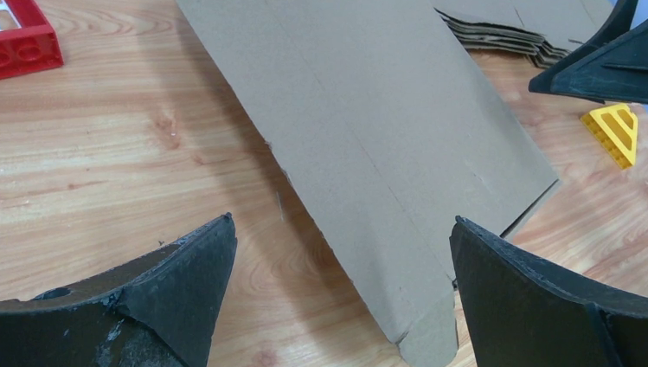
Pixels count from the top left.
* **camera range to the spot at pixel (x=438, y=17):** 36 centimeters
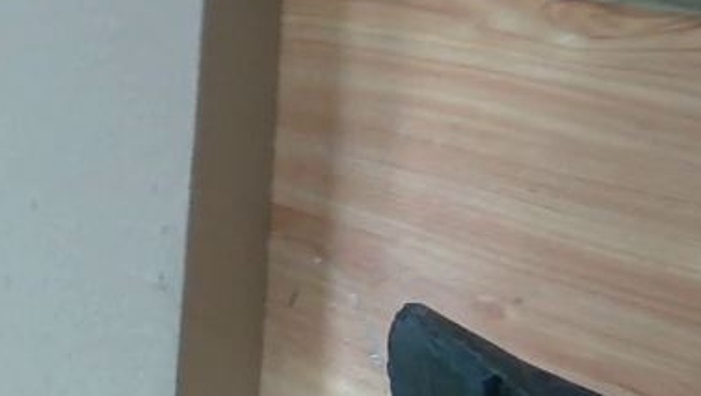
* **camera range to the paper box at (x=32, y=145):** 28 centimeters
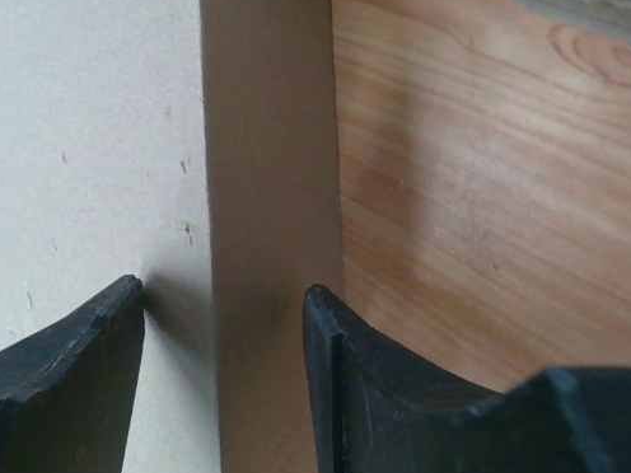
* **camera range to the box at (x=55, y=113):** 16 centimeters
